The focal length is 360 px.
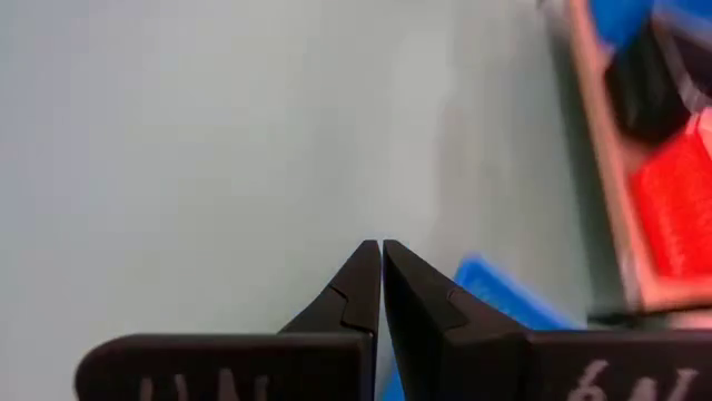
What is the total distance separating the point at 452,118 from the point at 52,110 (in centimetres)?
27.5

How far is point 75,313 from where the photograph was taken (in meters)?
0.170

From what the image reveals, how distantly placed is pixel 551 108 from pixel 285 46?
0.267 m

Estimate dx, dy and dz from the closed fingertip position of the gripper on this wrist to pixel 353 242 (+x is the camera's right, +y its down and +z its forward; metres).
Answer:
(-0.011, 0.009, 0.124)

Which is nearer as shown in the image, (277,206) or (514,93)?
(277,206)

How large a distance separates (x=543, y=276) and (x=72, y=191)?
0.313m

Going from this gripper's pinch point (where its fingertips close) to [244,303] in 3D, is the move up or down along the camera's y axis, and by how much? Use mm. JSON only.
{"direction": "down", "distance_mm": 39}

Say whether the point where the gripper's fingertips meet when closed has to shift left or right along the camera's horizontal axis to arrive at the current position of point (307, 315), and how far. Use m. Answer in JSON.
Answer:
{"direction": "left", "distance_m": 0.019}

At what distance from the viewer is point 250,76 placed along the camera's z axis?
255 millimetres

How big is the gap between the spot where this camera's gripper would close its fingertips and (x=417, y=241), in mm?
145

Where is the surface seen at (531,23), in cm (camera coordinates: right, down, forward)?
(20.3, -20.0, 41.2)

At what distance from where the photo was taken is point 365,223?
24.1 centimetres

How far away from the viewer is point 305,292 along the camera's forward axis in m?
0.210

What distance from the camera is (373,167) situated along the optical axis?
0.854 ft

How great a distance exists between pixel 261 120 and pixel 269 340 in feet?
0.743

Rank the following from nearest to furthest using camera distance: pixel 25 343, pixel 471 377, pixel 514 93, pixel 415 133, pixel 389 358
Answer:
pixel 471 377, pixel 25 343, pixel 389 358, pixel 415 133, pixel 514 93

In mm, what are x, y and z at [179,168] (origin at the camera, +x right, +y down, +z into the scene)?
(-103, -18, 213)

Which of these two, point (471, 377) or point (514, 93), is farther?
point (514, 93)

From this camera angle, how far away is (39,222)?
0.587 feet

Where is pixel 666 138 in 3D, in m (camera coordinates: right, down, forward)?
(0.251, -0.048, 0.288)

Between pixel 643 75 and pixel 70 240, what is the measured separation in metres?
0.417

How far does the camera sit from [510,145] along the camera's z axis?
0.320m

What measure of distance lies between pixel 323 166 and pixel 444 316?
0.631 feet

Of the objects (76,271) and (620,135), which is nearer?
(76,271)

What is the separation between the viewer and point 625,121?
1.009 ft

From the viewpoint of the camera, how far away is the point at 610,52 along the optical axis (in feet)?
1.133

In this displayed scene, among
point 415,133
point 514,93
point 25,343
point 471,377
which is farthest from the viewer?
point 514,93
